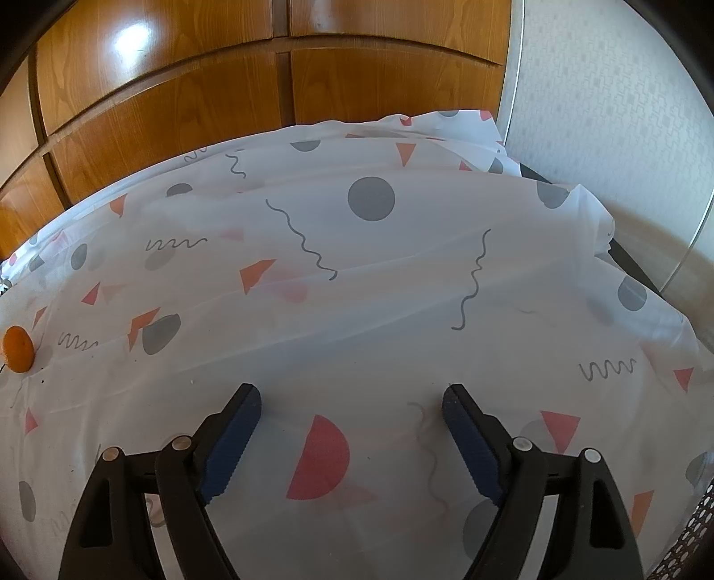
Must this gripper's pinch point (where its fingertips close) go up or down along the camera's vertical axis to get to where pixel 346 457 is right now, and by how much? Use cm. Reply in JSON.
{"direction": "down", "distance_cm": 2.2}

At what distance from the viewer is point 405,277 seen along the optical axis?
0.524 ft

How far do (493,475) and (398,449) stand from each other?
47 mm

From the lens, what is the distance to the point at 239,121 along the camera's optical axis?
0.28 metres

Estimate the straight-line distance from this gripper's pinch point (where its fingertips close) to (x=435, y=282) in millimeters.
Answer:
78

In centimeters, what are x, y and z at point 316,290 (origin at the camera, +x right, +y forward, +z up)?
(-2.0, 15.5, 1.2)

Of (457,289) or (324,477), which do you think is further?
(457,289)

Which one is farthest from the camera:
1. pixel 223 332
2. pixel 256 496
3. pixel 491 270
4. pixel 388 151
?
pixel 388 151

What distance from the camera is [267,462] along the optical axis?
97mm

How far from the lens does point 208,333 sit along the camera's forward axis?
0.14m

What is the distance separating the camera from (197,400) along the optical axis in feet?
0.37

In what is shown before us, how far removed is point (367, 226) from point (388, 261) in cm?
2.9

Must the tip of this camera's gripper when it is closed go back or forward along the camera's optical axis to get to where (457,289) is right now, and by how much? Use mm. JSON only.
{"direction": "forward", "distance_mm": 24}

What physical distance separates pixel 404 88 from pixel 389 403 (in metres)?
0.42

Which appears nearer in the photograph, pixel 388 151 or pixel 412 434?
pixel 412 434

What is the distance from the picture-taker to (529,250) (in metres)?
0.16

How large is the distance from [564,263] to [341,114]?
1.110ft

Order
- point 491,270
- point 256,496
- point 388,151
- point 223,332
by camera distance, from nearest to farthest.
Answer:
point 256,496 < point 223,332 < point 491,270 < point 388,151

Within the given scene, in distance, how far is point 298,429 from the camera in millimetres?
107

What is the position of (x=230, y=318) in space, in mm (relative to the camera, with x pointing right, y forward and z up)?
(-67, 142, -4)

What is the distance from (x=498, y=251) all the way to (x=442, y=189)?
5.7 centimetres

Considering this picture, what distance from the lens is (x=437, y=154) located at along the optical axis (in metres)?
0.25

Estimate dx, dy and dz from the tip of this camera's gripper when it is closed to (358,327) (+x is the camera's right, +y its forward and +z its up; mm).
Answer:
(3, 10, 28)

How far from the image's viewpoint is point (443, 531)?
3.04 inches

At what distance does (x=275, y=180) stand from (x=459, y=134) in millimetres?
234

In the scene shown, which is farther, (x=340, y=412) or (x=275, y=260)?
(x=275, y=260)

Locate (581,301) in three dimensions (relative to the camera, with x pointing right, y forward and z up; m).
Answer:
(0.169, 0.149, 0.007)
